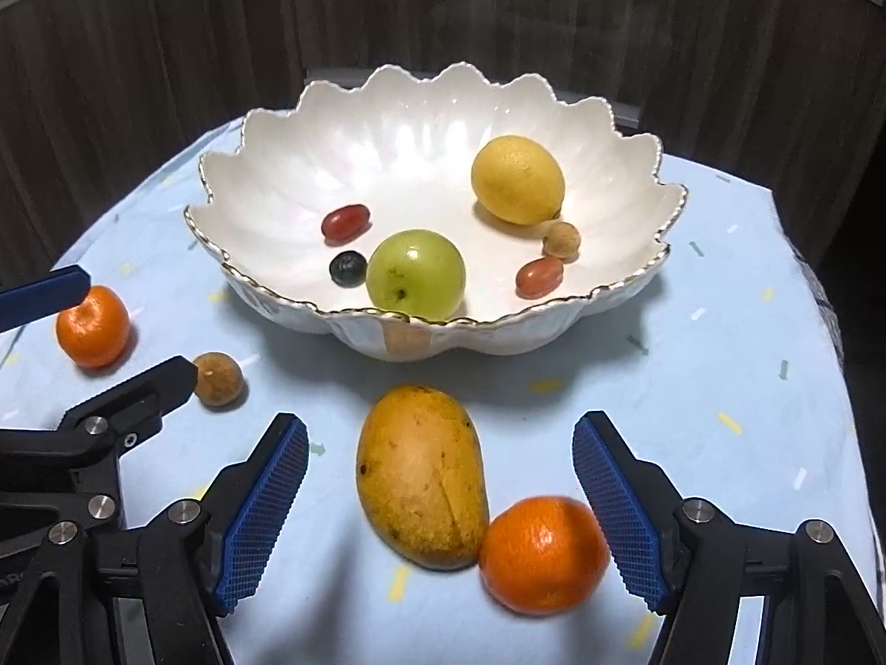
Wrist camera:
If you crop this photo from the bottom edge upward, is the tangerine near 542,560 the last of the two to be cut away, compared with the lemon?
No.
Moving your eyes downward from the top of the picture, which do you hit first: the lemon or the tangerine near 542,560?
The lemon.
